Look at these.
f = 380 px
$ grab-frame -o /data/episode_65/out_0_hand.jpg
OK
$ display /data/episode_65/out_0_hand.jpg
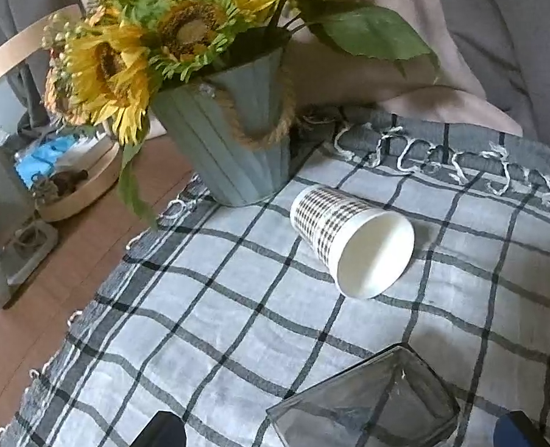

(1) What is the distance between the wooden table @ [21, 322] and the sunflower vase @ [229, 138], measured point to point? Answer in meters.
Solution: 0.341 meters
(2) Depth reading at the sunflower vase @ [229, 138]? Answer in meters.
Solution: 0.337 meters
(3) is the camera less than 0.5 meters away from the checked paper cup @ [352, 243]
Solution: yes
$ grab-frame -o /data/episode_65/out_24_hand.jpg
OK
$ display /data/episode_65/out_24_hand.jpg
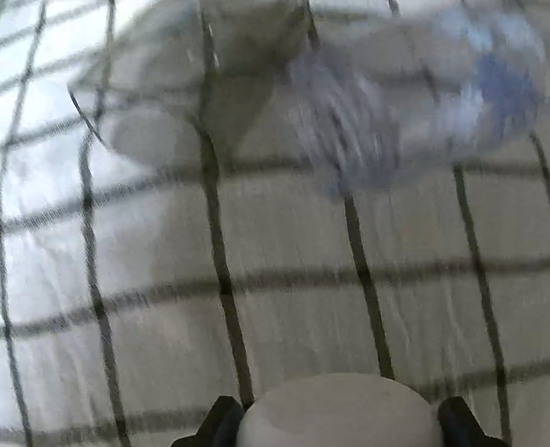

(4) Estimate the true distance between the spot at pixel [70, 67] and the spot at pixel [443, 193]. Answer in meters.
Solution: 0.224 meters
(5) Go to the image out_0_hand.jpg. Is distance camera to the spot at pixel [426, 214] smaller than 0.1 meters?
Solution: no
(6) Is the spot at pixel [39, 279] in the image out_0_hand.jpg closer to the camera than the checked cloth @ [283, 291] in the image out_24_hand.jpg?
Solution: no
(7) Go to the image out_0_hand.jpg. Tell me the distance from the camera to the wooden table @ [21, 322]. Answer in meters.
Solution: 0.387 meters
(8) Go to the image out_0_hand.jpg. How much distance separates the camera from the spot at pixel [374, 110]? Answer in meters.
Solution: 0.415 meters
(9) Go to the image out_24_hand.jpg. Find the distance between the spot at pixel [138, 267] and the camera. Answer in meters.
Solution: 0.156 meters
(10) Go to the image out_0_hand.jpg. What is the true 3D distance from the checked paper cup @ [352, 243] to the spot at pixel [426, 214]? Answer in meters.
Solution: 0.127 meters
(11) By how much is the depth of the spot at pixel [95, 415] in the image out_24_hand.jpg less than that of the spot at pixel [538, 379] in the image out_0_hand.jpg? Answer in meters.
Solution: 0.056 meters
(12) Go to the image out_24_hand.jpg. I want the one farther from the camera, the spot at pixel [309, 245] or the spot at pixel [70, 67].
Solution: the spot at pixel [70, 67]
